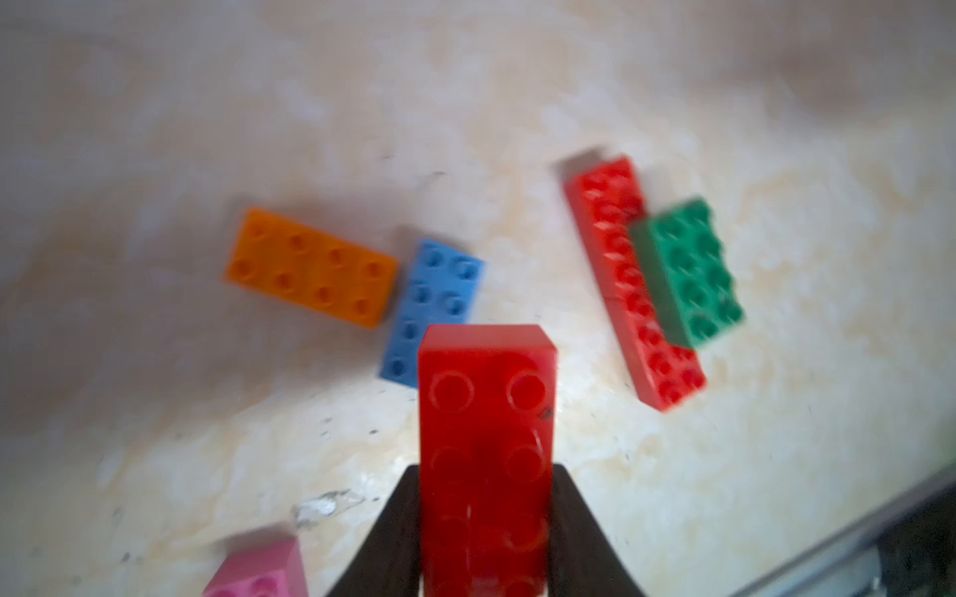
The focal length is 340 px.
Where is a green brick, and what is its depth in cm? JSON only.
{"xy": [678, 249], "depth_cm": 15.9}
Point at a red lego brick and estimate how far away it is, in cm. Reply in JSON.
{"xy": [486, 367], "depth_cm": 7.1}
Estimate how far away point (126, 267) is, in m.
0.147
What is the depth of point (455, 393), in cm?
7.1
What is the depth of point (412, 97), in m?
0.167
